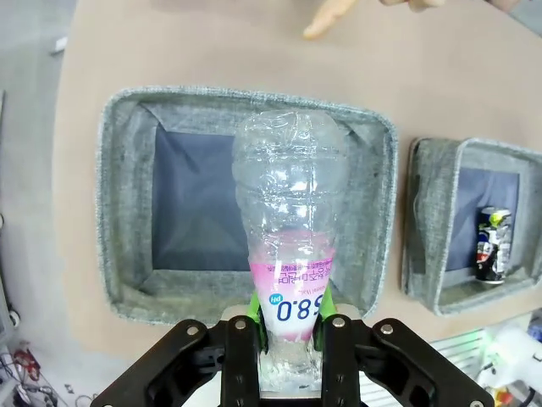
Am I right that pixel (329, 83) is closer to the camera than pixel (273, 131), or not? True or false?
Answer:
False.
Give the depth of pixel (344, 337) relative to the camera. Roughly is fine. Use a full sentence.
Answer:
From where the picture was taken, pixel (344, 337) is about 0.10 meters away.
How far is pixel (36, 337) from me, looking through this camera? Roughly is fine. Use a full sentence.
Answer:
Pixel (36, 337) has a depth from the camera of 1.17 meters.
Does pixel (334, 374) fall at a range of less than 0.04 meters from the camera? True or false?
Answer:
False.
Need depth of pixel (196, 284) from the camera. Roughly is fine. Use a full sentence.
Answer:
In camera coordinates, pixel (196, 284) has a depth of 0.35 meters.
